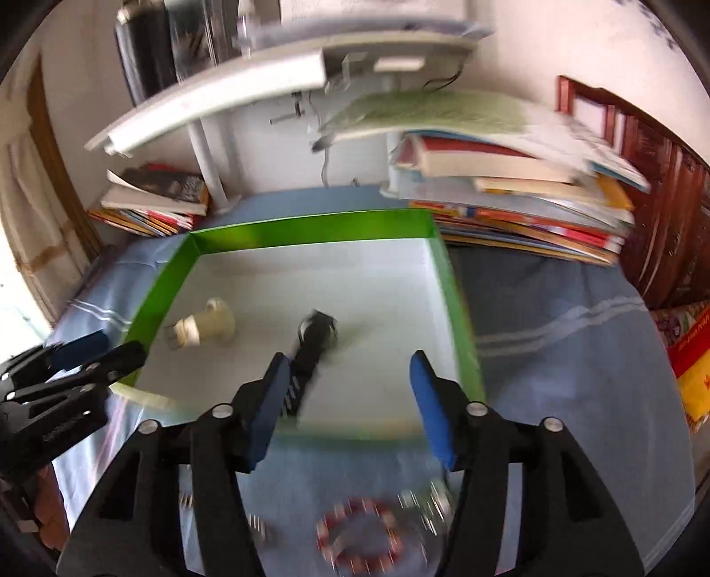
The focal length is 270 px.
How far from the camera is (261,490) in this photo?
15.5cm

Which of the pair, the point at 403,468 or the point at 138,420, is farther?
the point at 138,420

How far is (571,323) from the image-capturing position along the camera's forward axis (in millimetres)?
203

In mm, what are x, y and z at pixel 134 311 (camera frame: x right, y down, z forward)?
(-314, 34, 305)

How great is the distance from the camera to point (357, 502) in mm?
145

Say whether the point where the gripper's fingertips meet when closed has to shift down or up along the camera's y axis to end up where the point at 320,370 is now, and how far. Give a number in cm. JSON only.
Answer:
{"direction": "down", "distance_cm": 3.3}

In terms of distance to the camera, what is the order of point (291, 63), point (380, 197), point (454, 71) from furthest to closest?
point (380, 197) > point (454, 71) > point (291, 63)

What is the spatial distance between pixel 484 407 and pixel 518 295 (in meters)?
0.218

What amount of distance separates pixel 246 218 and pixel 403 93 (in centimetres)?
33.2

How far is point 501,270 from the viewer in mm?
270

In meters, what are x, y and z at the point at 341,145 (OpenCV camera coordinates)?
(-0.019, -0.265, 0.458)

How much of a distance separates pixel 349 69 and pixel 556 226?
0.270 meters

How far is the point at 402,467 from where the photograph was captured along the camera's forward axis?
0.529 feet

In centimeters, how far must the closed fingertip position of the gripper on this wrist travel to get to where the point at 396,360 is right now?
10.5

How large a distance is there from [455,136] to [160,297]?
32.6cm

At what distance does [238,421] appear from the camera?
7.1 cm

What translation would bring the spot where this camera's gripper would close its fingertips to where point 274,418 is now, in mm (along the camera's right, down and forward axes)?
(-28, 8, -45)

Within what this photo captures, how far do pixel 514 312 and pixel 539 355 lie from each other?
5.3 centimetres

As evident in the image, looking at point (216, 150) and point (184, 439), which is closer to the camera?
point (184, 439)

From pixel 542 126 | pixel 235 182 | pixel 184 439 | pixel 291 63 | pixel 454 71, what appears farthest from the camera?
pixel 235 182

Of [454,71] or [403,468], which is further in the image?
[454,71]

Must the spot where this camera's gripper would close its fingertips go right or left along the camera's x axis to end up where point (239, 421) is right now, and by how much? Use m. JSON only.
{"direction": "left", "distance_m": 0.035}

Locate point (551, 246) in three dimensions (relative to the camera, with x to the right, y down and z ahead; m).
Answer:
(0.247, -0.052, 0.268)

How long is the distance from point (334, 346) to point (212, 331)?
4.50 inches

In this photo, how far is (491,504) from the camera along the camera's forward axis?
0.130 feet

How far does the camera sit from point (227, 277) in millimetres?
323

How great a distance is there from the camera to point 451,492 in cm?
14.1
